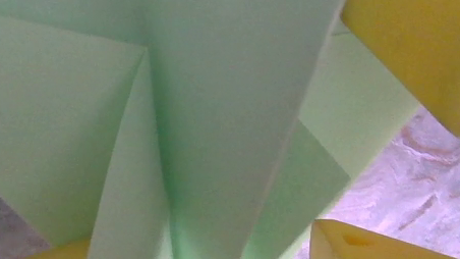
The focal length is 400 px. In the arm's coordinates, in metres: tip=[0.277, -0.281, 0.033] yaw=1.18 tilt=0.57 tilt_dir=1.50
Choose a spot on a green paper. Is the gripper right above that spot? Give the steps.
Green paper: at (27, 97)
Where the gripper would land: (231, 242)
Offset right in the image ≈ -0.037 m
Offset up in the image ≈ 0.038 m
Image right, in the arm's axes = (cos(yaw), sin(yaw)) = (cos(1.18), sin(1.18)) = (0.381, 0.925)
Image up, in the arm's axes = (-sin(yaw), cos(yaw)) = (-0.925, 0.381)
Move = offset right · image right + offset up · image up = -0.037 · (0.381, 0.925) + 0.038 · (-0.925, 0.381) = (-0.049, -0.020) m
Target = tip + move = (0.277, -0.281) + (-0.049, -0.020) = (0.228, -0.301) m
Distance to move = √((-0.049)² + (-0.020)²) = 0.053 m
Lined up (within 0.02 m)? 0.053 ≥ 0.02, so no
